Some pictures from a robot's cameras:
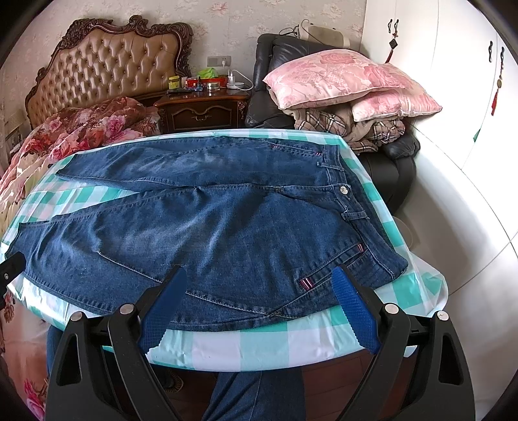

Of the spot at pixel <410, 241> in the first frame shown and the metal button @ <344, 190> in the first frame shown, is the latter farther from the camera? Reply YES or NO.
NO
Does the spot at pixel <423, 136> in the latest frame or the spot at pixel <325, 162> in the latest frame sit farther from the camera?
The spot at pixel <423, 136> in the latest frame
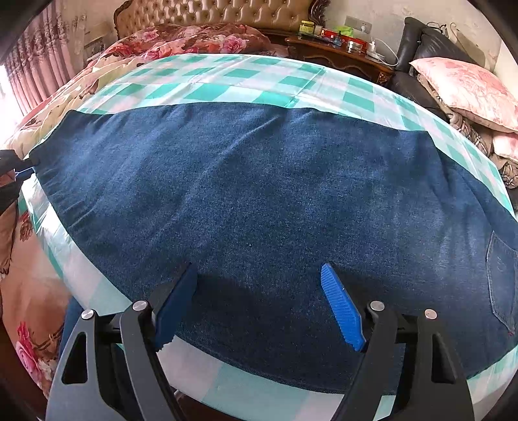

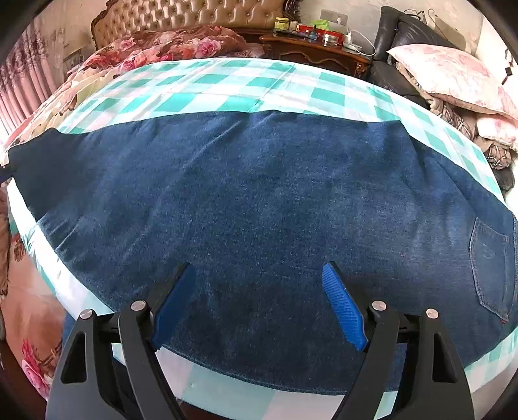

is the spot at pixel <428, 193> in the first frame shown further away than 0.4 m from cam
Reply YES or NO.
YES
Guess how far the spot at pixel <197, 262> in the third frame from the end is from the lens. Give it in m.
~0.269 m
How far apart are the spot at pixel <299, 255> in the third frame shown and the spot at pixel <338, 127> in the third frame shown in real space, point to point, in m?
~0.157 m
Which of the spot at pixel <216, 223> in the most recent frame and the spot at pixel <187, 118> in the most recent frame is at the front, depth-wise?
The spot at pixel <216, 223> in the most recent frame
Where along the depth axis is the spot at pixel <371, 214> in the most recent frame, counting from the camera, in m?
~0.146 m
